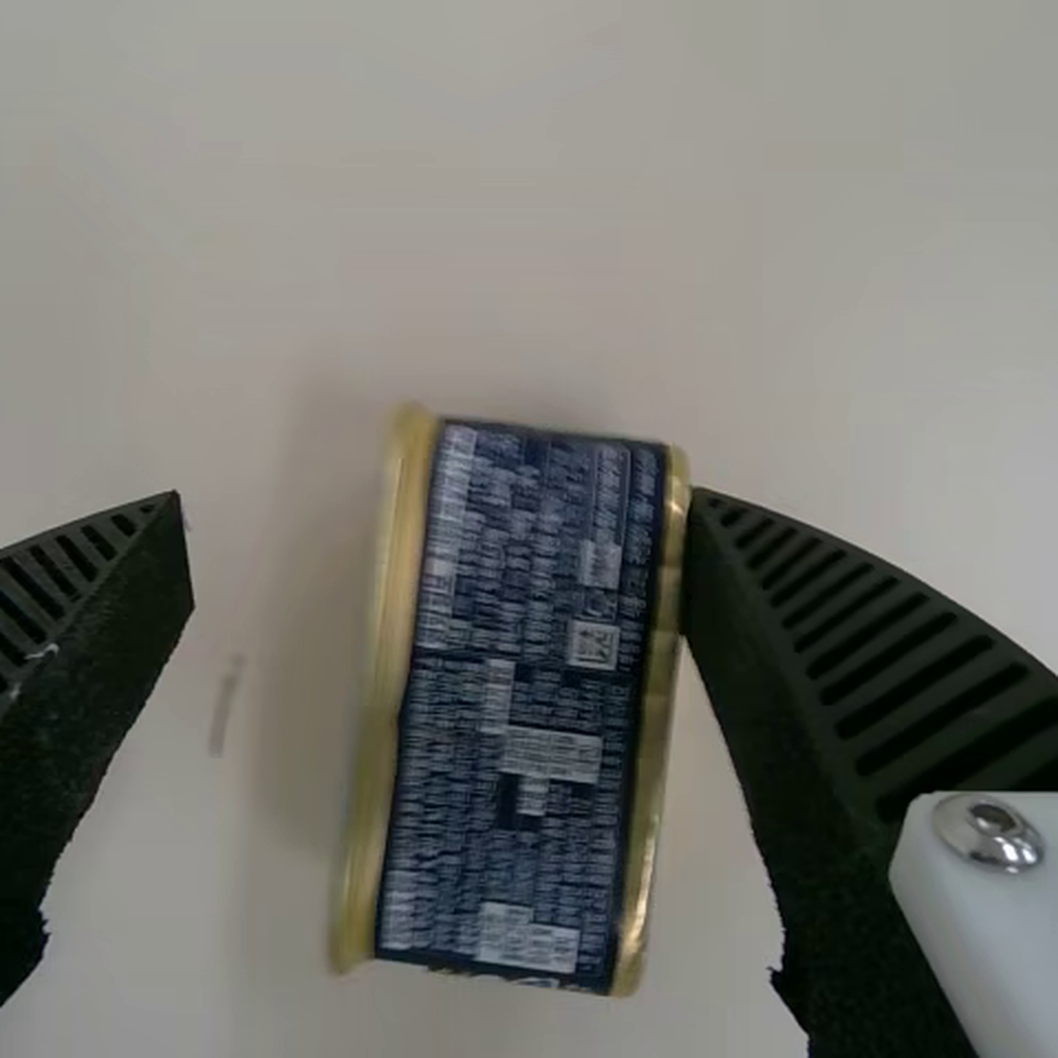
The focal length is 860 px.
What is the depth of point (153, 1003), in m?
0.216
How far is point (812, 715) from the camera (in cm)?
8.8
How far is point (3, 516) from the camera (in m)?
0.232
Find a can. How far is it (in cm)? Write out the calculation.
Location: (527, 578)
Edges: (484, 973), (545, 430)
Size in the image = √((545 − 484)² + (973 − 430)²) = 546 px
True size ≈ 8.3 cm
Depth = focal length × true size ÷ size in the image = 860 × 8.3 ÷ 546 = 13.1 cm
